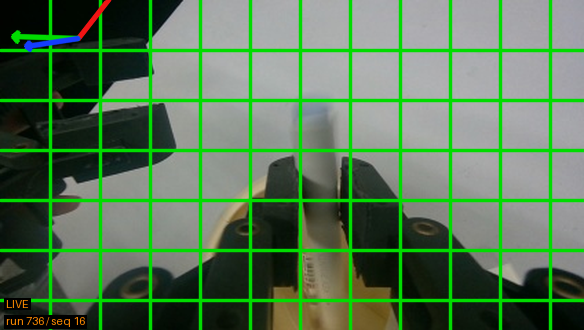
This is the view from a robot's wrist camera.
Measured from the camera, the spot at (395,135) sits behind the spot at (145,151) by ten centimetres.
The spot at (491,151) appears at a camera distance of twenty centimetres.
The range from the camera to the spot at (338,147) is twenty-four centimetres.
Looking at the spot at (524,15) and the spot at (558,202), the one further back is the spot at (524,15).
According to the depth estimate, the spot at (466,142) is twenty-one centimetres from the camera.
